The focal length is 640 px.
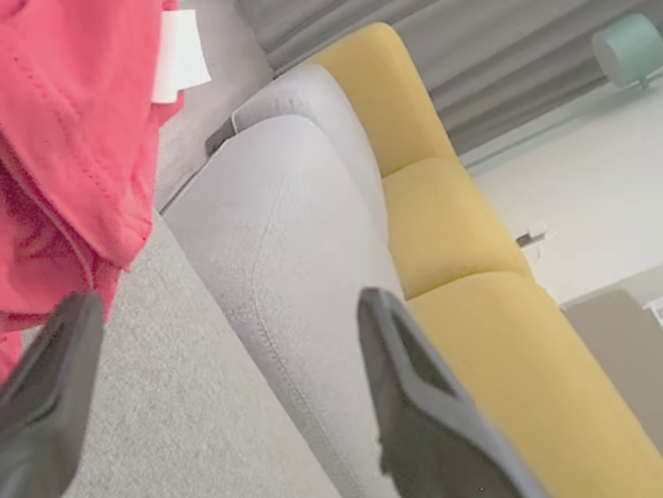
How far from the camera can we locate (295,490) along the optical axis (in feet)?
1.299

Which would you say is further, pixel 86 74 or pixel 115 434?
pixel 115 434

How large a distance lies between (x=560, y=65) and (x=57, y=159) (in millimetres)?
3847

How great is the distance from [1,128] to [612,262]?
2.177 m

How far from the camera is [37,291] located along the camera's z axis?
15.8 cm

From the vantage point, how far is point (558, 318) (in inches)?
59.84

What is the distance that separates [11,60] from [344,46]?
2801 millimetres

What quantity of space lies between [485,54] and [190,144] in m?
2.382

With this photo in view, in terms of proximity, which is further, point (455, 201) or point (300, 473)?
point (455, 201)

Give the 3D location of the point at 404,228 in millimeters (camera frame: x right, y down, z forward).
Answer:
(235, -67, 2206)

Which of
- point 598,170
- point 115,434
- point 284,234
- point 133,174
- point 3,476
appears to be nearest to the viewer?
point 3,476

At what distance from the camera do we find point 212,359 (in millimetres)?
373

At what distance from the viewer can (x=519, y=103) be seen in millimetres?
3713

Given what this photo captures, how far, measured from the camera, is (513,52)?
3.611 metres

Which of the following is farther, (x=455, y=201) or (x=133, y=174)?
(x=455, y=201)

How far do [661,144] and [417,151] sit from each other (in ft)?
3.024

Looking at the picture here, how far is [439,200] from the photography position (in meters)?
2.306

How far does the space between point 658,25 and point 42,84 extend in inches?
158.76

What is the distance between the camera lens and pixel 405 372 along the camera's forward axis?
0.087 meters

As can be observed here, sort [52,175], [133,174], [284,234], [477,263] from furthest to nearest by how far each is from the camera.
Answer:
[477,263]
[284,234]
[133,174]
[52,175]

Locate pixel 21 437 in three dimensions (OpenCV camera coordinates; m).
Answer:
(-0.036, 0.022, 0.069)

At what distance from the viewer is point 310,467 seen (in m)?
0.468

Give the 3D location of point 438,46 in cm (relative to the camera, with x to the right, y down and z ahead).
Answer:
(56.0, -109.3, 358.2)
